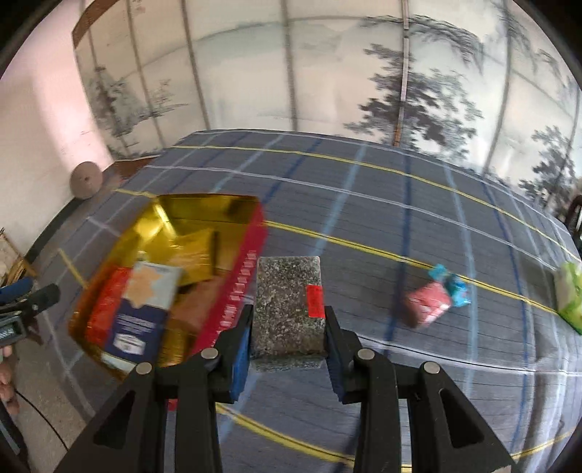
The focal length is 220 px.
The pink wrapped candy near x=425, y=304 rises 2.4 cm from the table.
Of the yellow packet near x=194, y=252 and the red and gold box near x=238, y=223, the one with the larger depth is the red and gold box.
